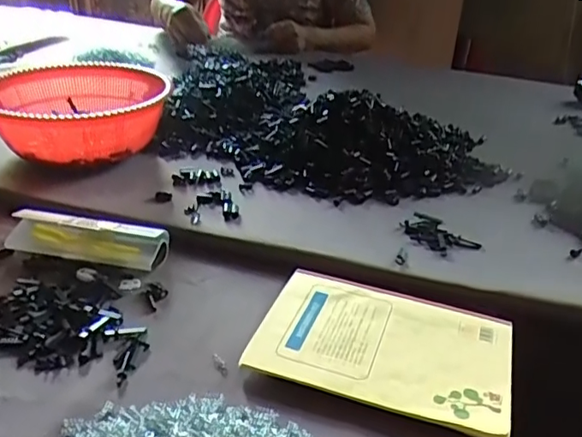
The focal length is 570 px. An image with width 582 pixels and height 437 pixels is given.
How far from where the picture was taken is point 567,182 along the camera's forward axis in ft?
2.460

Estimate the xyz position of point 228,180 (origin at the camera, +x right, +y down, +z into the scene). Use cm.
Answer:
(-8.0, -4.9, 73.9)

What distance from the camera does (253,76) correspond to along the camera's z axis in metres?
1.028

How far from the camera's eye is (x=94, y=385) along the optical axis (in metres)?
0.446

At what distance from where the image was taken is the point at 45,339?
1.575 feet

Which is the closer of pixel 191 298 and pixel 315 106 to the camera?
pixel 191 298

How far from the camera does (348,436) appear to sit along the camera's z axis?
1.350 ft

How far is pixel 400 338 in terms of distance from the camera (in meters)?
0.483

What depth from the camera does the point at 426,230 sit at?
2.076ft

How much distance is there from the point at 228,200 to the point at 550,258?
36.5cm

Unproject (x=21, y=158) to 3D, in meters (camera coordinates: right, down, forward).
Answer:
(-0.340, -0.076, 0.737)

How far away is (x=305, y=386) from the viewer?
17.28 inches

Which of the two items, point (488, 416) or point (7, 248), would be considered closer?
point (488, 416)

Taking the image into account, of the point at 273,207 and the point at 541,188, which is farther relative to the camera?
the point at 541,188

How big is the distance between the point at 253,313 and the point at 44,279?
0.210 metres

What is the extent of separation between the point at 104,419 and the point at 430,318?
28.2 centimetres

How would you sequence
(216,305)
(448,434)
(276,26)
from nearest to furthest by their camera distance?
(448,434)
(216,305)
(276,26)

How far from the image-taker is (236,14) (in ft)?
5.180

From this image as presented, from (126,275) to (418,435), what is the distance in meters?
0.315

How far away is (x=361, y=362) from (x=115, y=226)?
28.6cm

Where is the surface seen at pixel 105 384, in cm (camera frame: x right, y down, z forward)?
(-14.3, 12.8, 44.7)

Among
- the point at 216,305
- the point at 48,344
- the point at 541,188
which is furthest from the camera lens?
the point at 541,188

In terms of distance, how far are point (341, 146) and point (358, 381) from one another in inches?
14.98
